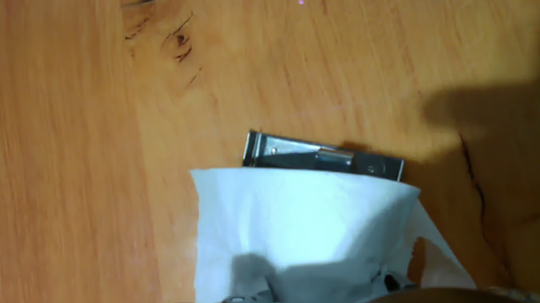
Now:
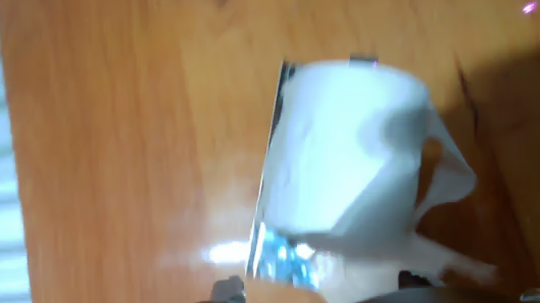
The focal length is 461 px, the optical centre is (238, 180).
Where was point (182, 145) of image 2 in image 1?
[136, 221]
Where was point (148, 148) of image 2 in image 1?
[98, 223]
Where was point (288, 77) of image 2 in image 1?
[259, 145]
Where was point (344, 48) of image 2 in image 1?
[324, 114]
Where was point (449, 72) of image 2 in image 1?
[452, 144]
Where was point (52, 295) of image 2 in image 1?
out of view
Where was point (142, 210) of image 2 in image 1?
[90, 295]
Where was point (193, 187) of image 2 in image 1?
[147, 270]
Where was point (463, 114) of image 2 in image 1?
[467, 199]
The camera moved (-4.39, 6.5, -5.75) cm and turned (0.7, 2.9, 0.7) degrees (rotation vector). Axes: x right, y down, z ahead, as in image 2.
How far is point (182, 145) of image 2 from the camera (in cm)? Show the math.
In image 1: (136, 221)
Lens distortion: small
With the camera's turn undone = (136, 221) rotated by (-0.7, -2.9, -0.7) degrees = (112, 229)
Disparity in y = 229 - 145 = 84 px
Pixels from centre = 229 - 180 = 49 px
Depth = (focal length * move down - pixels from centre * move ahead) / disparity = (461 * 6.5 - 49 * (-5.75)) / 84 = (2996.5 - (-281.75)) / 84 = 3278.25 / 84 = 39.0 cm
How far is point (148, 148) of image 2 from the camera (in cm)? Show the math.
In image 1: (98, 223)
Lens distortion: small
With the camera's turn undone = (98, 223) rotated by (-0.7, -2.9, -0.7) degrees = (72, 231)
Disparity in y = 231 - 148 = 83 px
Pixels from centre = 231 - 180 = 51 px
Depth = (focal length * move down - pixels from centre * move ahead) / disparity = (461 * 6.5 - 51 * (-5.75)) / 83 = (2996.5 - (-293.25)) / 83 = 3289.75 / 83 = 39.6 cm
